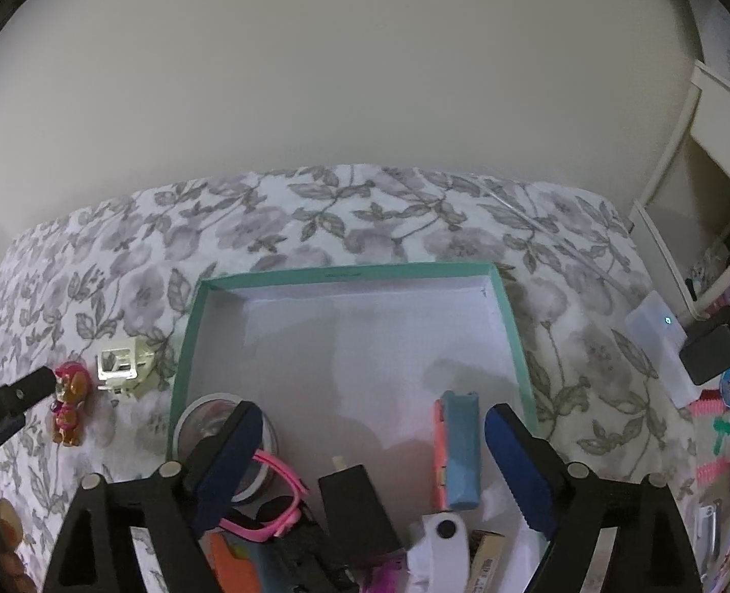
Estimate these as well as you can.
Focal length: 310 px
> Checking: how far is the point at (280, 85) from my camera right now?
Its depth is about 292 mm.
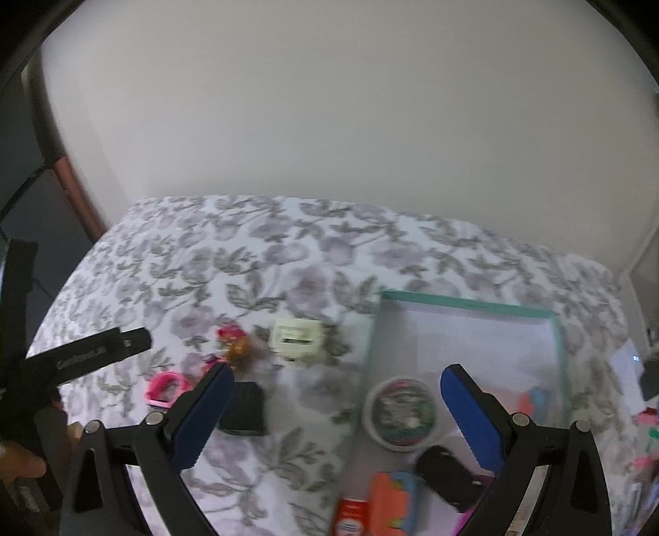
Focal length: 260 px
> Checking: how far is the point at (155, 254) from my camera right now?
Its depth is about 428 mm.
